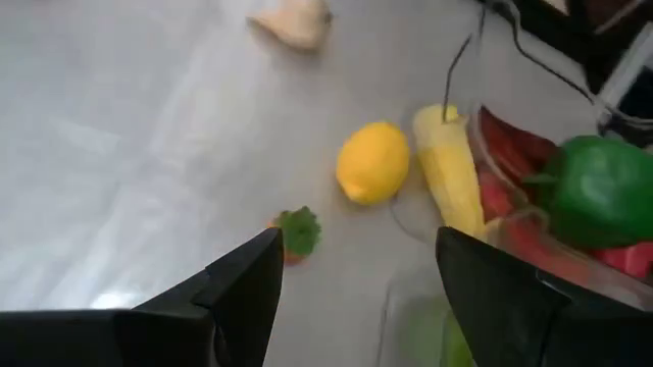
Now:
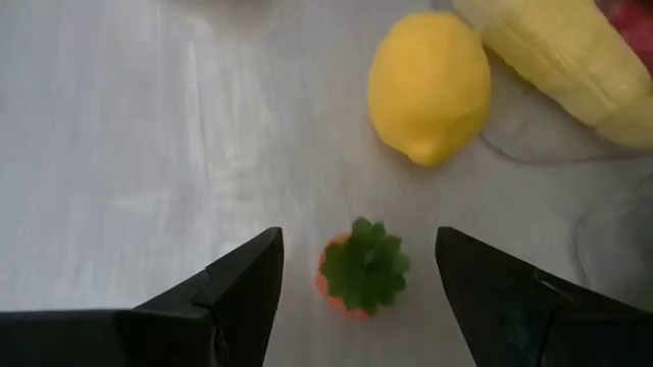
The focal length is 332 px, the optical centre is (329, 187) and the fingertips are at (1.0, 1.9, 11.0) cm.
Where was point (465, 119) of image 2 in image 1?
[383, 187]
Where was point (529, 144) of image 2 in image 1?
[412, 221]
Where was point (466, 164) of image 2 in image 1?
[375, 215]
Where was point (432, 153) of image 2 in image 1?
[358, 196]
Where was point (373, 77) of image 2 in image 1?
[346, 145]
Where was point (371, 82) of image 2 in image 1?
[344, 146]
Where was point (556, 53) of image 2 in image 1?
[445, 181]
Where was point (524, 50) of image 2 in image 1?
[432, 171]
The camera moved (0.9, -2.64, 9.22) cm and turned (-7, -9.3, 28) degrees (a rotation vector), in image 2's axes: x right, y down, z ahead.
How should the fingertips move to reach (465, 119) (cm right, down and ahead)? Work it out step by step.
Same point in image 1: (383, 187)
Lens distortion: small
Without the rotation = (383, 187) rotated by (7, 9.3, -28) degrees = (422, 107)
Parallax in x = 422 - 465 = -43 px
Pixels from centre = 422 - 329 = 93 px
Depth = (focal length * move right - pixels from centre * move ahead) / parallax = (332 * 0.9 - 93 * 9.22) / (-43) = (298.8 - 857.46) / (-43) = -558.66 / (-43) = 13.0 cm
Right of the camera = (x - centre x) * depth / focal length = (465 - 329) * 13.0 / 332 = 5.3 cm
Down from the camera = (y - centre y) * depth / focal length = (119 - 187) * 13.0 / 332 = -2.7 cm
Offset = (right, down, depth) - fingertips = (5.3, -2.7, 13.0) - (1.0, 1.9, 11.0) = (4.3, -4.6, 2.0) cm
Would closing now pinch that exact spot? no
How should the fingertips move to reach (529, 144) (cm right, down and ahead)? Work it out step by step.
Same point in image 1: (412, 221)
Lens distortion: small
Without the rotation = (412, 221) rotated by (7, 9.3, -28) degrees = (467, 124)
Parallax in x = 467 - 529 = -62 px
Pixels from centre = 467 - 329 = 138 px
Depth = (focal length * move right - pixels from centre * move ahead) / parallax = (332 * 0.9 - 138 * 9.22) / (-62) = (298.8 - 1272.36) / (-62) = -973.56 / (-62) = 15.7 cm
Right of the camera = (x - centre x) * depth / focal length = (529 - 329) * 15.7 / 332 = 9.5 cm
Down from the camera = (y - centre y) * depth / focal length = (144 - 187) * 15.7 / 332 = -2.0 cm
Offset = (right, down, depth) - fingertips = (9.5, -2.0, 15.7) - (1.0, 1.9, 11.0) = (8.5, -3.9, 4.7) cm
Would closing now pinch that exact spot? no
